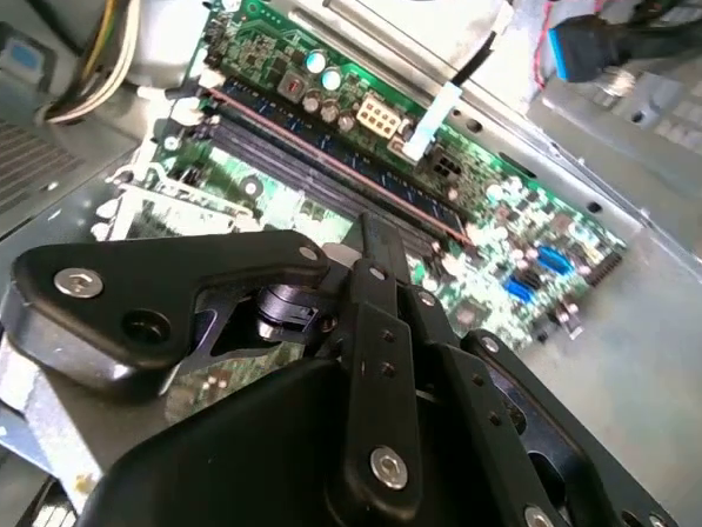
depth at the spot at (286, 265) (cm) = 10.6
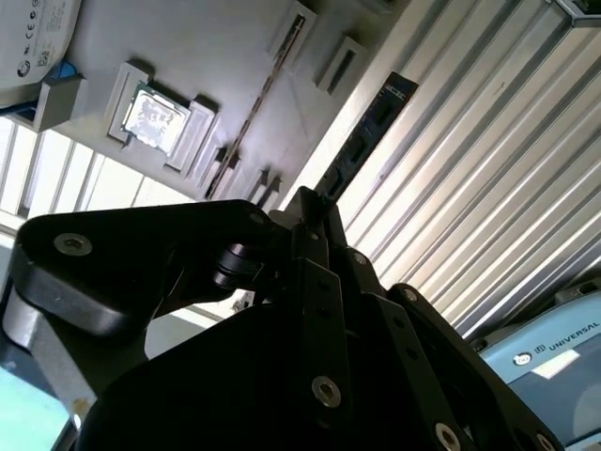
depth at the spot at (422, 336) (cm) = 10.4
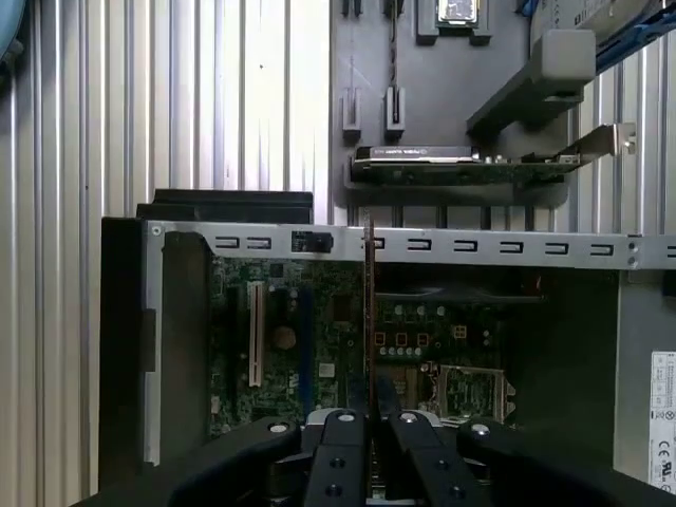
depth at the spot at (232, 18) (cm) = 36.4
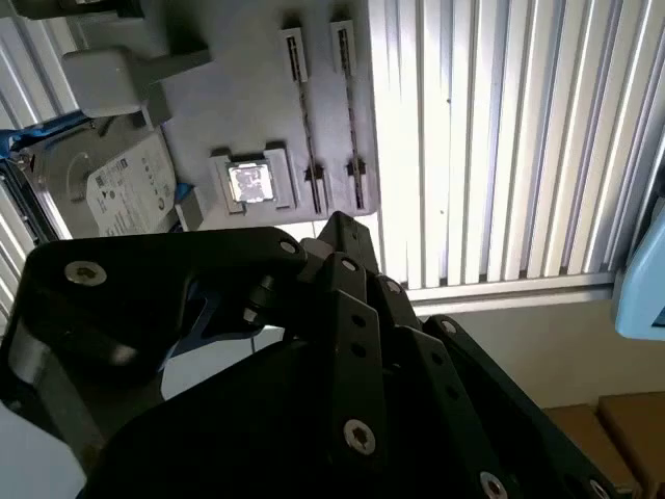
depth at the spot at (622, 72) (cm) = 31.3
